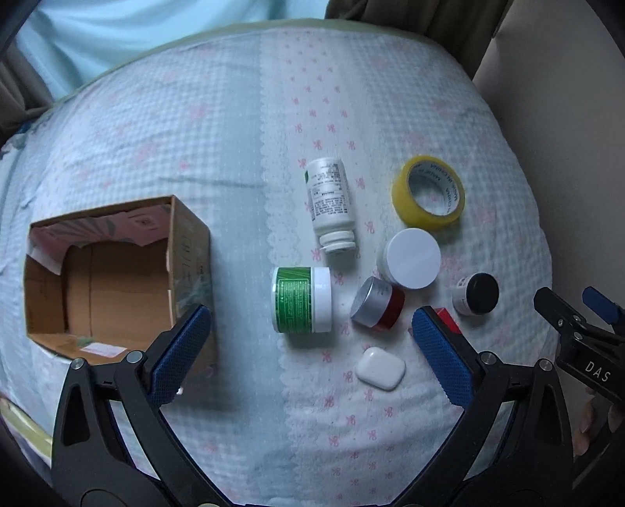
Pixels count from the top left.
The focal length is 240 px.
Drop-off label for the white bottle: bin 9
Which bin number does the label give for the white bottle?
Bin 9
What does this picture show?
A black gripper with blue pads is over a pale blue checked sheet holding an open cardboard box, a roll of yellow tape, a white bottle and several small containers.
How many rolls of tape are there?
One roll
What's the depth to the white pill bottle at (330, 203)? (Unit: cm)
Around 23.9 cm
